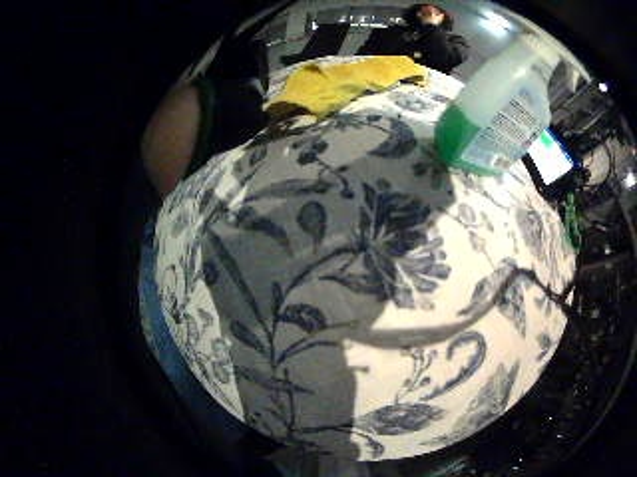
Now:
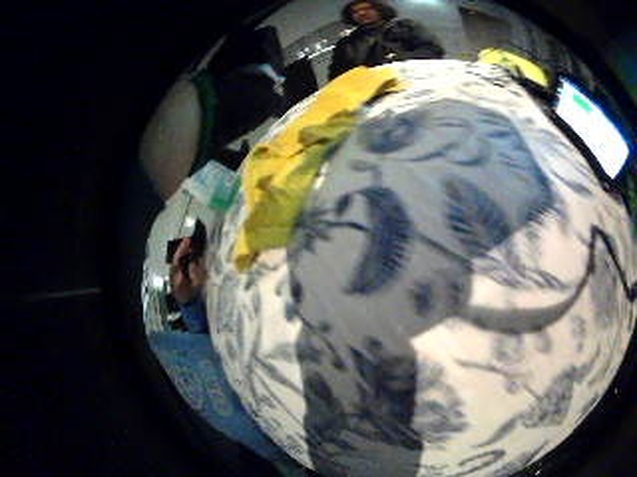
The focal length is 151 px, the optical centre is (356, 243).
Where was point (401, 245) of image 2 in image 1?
[408, 144]
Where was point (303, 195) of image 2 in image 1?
[340, 108]
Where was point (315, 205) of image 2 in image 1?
[349, 116]
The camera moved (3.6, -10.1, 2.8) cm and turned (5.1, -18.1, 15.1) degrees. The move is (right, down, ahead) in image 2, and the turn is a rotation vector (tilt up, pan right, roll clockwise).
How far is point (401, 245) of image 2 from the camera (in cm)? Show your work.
In image 1: (408, 144)
Lens distortion: too large to triangulate
Depth ≈ 8.7 cm
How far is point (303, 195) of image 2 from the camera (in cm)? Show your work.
In image 1: (340, 108)
Lens distortion: too large to triangulate
Depth ≈ 13.1 cm
